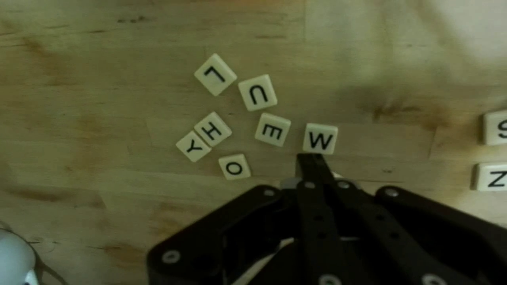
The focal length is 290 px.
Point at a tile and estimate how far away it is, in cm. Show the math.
Position in the image: (273, 127)
Endpoints: (257, 125), (287, 134)
Span in the image = sqrt((287 - 257)^2 + (134 - 125)^2) = 31 px
Real span ≈ 1.9 cm
Distance from the camera = focal length * real span / span in the image = 290 * 1.9 / 31 = 17.8 cm
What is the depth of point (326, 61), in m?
0.16
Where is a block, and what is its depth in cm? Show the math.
Position in the image: (215, 74)
Endpoints: (204, 63), (227, 87)
Span in the image = sqrt((227 - 204)^2 + (87 - 63)^2) = 33 px
Real span ≈ 1.9 cm
Distance from the camera = focal length * real span / span in the image = 290 * 1.9 / 33 = 16.7 cm
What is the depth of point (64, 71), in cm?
19.3
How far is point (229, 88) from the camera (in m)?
0.18
